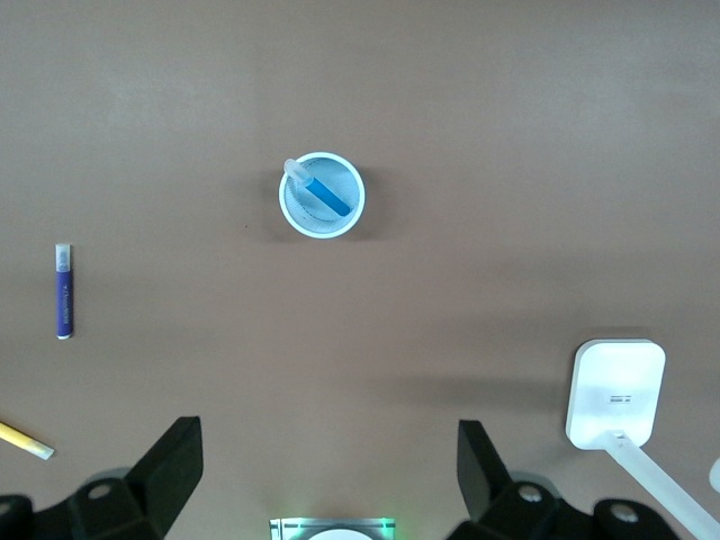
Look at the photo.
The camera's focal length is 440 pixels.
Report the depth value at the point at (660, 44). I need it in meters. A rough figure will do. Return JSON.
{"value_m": 0.51}

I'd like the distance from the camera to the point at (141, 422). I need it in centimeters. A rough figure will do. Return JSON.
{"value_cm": 63}

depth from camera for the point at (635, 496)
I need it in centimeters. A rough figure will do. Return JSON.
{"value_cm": 67}

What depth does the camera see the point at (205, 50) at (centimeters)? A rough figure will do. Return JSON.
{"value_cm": 51}

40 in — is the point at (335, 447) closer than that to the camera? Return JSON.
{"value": true}

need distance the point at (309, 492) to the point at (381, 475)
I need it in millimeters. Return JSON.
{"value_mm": 115}

